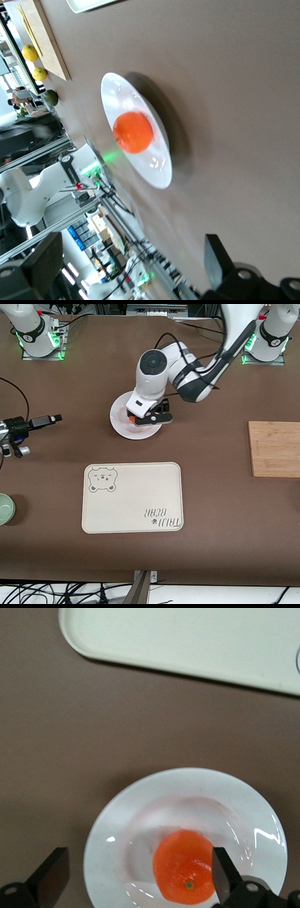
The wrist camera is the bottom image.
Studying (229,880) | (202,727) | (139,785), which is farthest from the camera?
(202,727)

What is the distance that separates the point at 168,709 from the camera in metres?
0.268

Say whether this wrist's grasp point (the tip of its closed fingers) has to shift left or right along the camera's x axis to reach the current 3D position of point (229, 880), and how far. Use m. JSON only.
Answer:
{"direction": "right", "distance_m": 0.043}

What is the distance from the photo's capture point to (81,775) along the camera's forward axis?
0.277 meters

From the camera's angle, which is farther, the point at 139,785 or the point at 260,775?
the point at 260,775

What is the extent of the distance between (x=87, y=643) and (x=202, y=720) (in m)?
0.147

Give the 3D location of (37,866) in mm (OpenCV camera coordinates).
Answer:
(-135, 131, 292)

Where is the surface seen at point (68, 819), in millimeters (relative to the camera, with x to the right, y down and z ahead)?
(-95, 72, 285)

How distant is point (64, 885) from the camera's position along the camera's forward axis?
14.5 centimetres

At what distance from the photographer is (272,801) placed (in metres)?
0.286

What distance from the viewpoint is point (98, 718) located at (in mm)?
268

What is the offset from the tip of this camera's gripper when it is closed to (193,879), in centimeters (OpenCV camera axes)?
(4.7, 5.3, 6.6)

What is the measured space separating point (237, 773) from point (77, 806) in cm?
19.1

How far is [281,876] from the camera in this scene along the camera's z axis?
0.264 m

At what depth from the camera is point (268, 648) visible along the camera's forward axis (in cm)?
25.5

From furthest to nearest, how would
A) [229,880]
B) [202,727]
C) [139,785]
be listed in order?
[202,727], [139,785], [229,880]

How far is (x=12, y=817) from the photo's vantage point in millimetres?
283

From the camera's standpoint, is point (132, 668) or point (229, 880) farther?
point (132, 668)

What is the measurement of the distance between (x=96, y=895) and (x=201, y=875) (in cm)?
12.2

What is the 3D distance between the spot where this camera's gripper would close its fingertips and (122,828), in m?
0.114

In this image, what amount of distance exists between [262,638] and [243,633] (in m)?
0.022

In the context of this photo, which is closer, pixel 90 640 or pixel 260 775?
pixel 90 640

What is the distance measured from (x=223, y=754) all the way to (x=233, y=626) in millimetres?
137

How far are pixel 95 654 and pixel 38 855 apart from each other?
24.0 centimetres

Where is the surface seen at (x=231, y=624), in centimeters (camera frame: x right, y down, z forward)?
(8.6, -14.0, 25.1)

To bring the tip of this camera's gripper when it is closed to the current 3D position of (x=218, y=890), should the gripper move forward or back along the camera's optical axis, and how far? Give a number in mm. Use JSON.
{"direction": "back", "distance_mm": 33}

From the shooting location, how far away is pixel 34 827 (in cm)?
28.5
